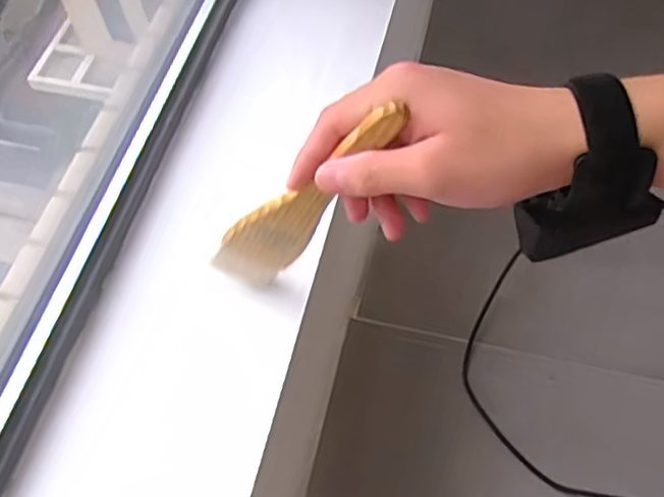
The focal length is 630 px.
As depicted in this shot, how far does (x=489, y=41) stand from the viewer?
1.19 m

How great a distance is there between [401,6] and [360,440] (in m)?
0.81

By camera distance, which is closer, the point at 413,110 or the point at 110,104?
the point at 413,110

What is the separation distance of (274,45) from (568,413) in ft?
1.51

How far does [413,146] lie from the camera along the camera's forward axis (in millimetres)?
293

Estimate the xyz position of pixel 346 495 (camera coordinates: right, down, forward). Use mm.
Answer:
(15, 253, 649)

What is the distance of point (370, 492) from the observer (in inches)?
25.52

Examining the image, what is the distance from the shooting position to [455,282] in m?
0.69

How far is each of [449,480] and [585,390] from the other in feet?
0.55

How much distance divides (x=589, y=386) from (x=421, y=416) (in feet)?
0.58

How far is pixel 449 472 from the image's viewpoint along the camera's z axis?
2.111ft

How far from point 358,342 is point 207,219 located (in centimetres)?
25.8

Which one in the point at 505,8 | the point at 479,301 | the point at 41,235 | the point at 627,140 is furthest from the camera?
the point at 505,8

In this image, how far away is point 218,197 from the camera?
20.17 inches

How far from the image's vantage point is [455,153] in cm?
28.5

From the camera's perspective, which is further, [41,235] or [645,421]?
[645,421]

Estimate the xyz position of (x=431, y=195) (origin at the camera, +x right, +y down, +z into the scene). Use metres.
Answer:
(0.047, -0.025, 0.299)

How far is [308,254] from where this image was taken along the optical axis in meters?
0.43

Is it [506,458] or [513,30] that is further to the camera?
[513,30]

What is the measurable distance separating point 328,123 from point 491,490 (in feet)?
1.52

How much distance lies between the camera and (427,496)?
63.9cm

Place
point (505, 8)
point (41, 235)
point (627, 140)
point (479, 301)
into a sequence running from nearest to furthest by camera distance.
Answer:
point (627, 140) < point (41, 235) < point (479, 301) < point (505, 8)

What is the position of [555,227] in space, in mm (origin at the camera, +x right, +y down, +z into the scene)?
(116, -11, 328)
